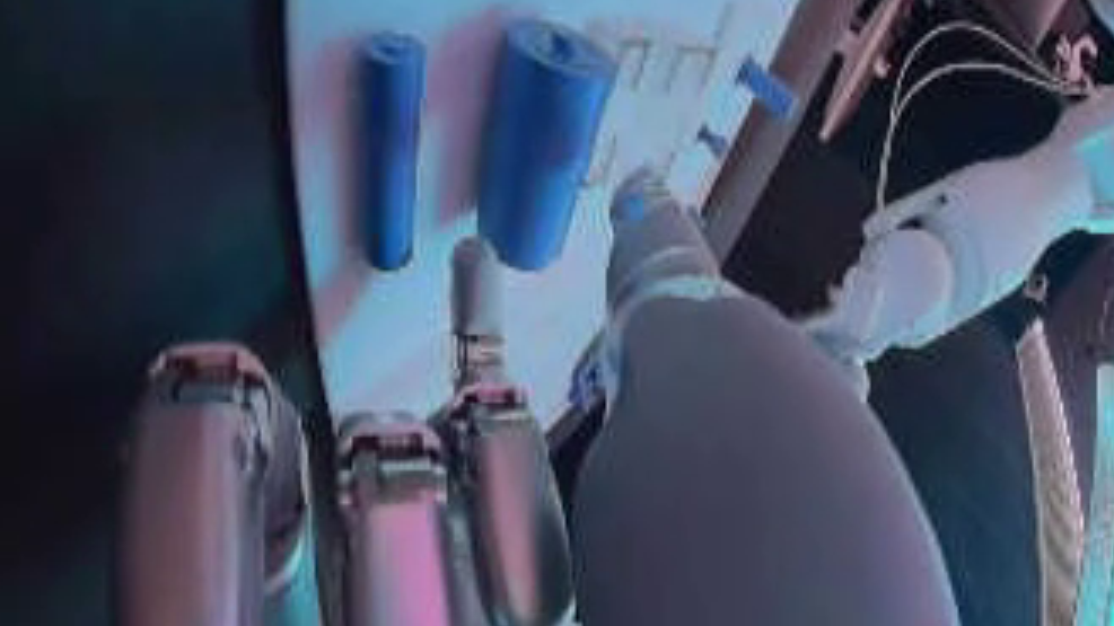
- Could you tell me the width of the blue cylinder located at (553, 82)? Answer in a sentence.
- That'd be about 3.0 cm.
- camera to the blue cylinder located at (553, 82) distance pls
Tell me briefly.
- Approximately 11.3 cm.
